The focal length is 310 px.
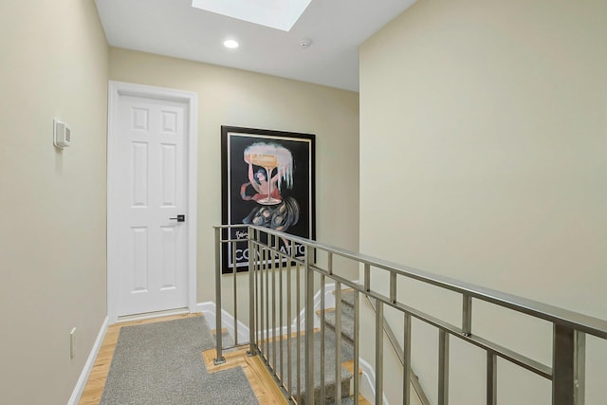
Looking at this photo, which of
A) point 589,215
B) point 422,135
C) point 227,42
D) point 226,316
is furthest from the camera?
point 226,316

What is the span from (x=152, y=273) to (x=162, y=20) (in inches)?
81.5

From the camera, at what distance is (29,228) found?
1104mm

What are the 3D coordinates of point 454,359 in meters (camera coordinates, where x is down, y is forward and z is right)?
(0.91, 1.80, 0.88)

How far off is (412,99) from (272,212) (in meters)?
1.73

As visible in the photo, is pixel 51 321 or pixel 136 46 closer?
pixel 51 321

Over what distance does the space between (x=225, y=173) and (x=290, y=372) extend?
1.92 m

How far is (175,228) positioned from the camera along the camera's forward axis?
114 inches

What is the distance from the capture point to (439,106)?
1.90 meters

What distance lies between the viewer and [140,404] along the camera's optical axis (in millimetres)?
1637

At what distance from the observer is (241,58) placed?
2.81 meters

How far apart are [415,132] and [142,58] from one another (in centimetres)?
238

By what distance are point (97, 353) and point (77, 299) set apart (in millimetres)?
688

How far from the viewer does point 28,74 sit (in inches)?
42.9

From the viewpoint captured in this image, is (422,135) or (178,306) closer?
(422,135)

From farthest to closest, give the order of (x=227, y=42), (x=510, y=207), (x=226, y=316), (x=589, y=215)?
1. (x=226, y=316)
2. (x=227, y=42)
3. (x=510, y=207)
4. (x=589, y=215)

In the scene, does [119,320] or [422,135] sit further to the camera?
[119,320]

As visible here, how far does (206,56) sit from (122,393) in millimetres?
2597

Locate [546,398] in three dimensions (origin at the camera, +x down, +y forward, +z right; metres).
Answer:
(0.87, 1.37, 1.08)

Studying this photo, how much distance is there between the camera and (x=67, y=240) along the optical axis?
1524mm

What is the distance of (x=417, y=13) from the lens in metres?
2.03

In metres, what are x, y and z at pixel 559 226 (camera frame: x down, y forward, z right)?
(0.10, 1.33, 1.10)

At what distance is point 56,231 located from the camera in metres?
1.37
